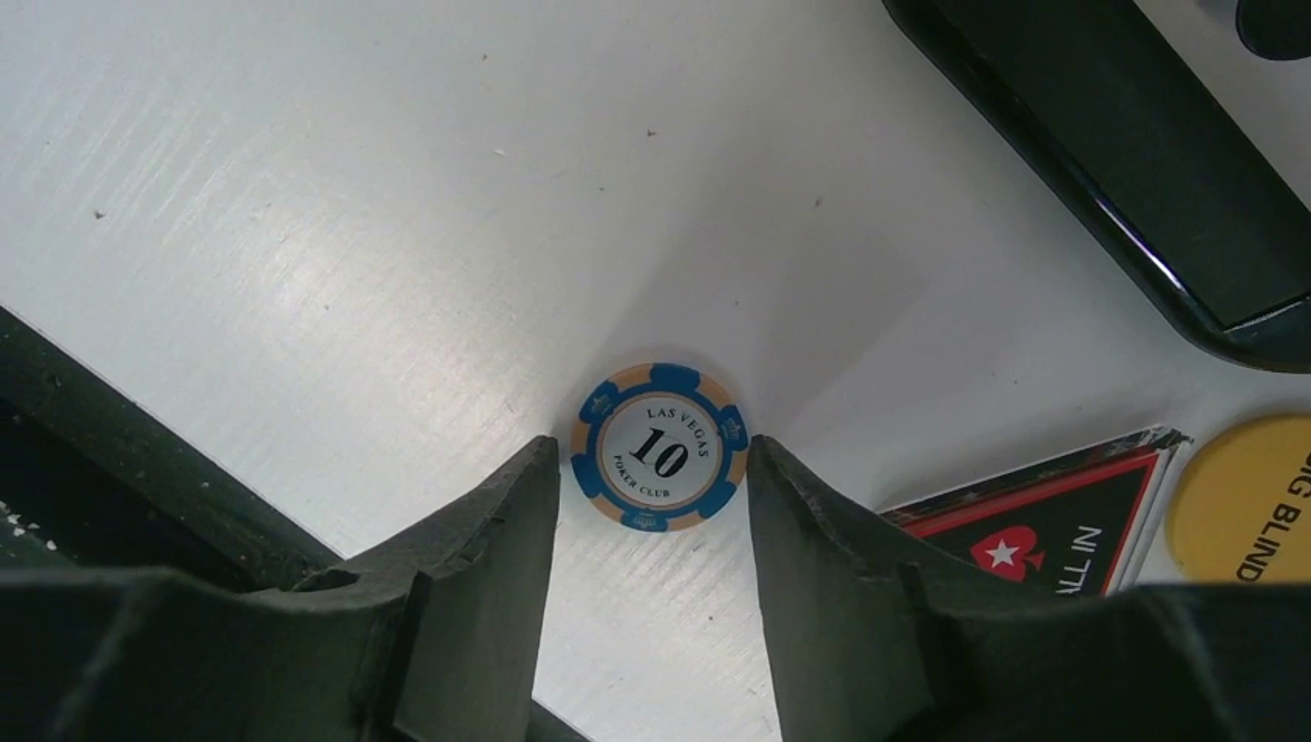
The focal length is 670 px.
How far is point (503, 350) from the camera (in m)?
0.148
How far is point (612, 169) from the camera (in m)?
0.138
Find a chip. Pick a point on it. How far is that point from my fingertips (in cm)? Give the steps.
Where the fingertips would meet: pixel (654, 447), depth ≈ 14.9 cm
Chip: pixel (662, 439), depth ≈ 15.0 cm
Forward = object depth - fingertip depth = 15.0 - 14.9 = 0.1 cm
Right of the fingertips ≈ 0.2 cm
Down from the fingertips ≈ -0.2 cm
Total distance = √(forward² + right² + down²) = √(0.1² + 0.2² + (-0.2)²) = 0.3 cm
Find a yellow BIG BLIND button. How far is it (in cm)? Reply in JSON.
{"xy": [1240, 509], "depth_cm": 15.2}
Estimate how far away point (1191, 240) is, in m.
0.124
